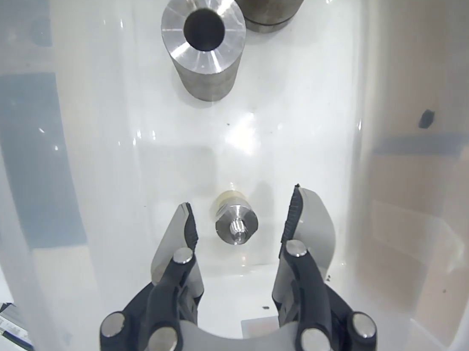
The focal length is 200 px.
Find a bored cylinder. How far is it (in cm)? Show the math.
Position in the image: (204, 43)
Edges: (164, 44), (244, 44)
Span in the image = 244 − 164 = 80 px
Actual span ≈ 3.6 cm
Depth = focal length × actual span / span in the image = 200 × 3.6 / 80 = 9.0 cm
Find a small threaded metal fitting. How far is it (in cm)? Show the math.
Position in the image: (235, 221)
Edges: (215, 228), (251, 207)
Span in the image = √((251 − 215)² + (228 − 207)²) = 42 px
Actual span ≈ 2.4 cm
Depth = focal length × actual span / span in the image = 200 × 2.4 / 42 = 11.4 cm
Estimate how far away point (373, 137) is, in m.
0.146
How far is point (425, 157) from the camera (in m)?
0.109
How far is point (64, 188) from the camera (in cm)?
14.0
